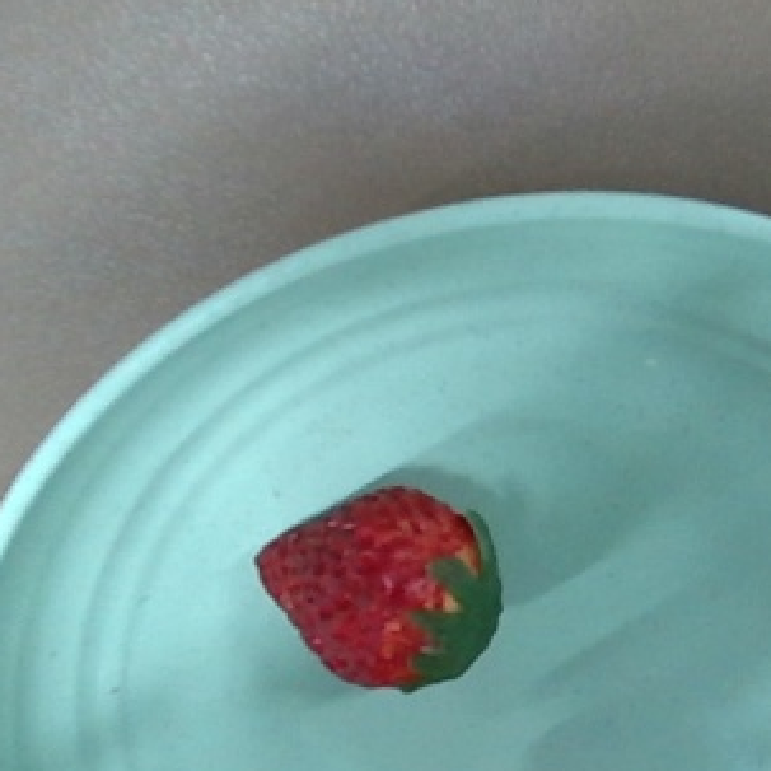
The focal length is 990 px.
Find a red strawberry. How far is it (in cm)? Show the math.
Pixel: (385, 581)
Edges: (304, 637), (488, 545)
Apparent size = √((488 − 304)² + (637 − 545)²) = 206 px
Physical size ≈ 3.1 cm
Distance from the camera = focal length × physical size ÷ apparent size = 990 × 3.1 ÷ 206 = 14.9 cm
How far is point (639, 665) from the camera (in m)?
0.181
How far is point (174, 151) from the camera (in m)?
0.147
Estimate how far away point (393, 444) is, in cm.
16.1
